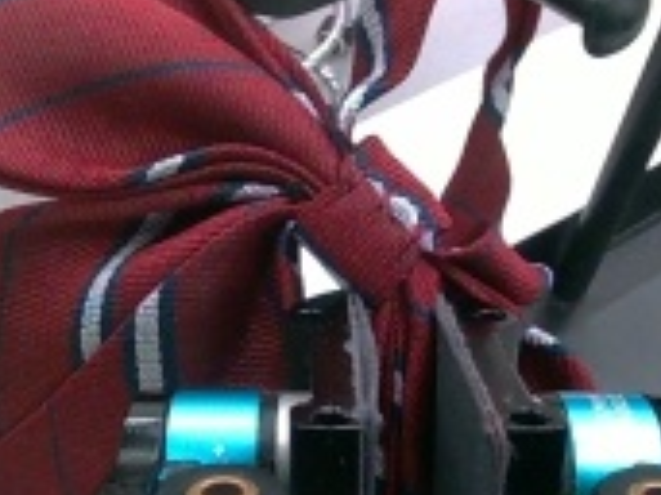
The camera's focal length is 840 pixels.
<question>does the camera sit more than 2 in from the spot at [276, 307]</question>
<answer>Yes</answer>
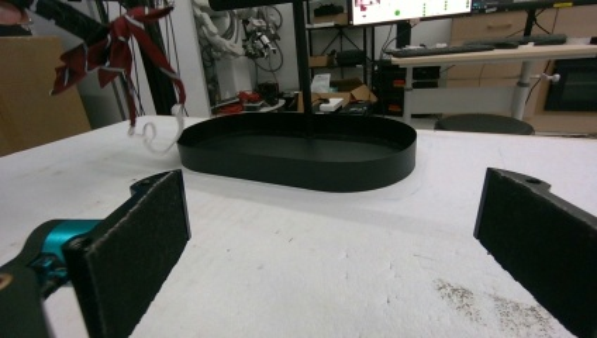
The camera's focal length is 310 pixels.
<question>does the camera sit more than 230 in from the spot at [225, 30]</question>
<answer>No</answer>
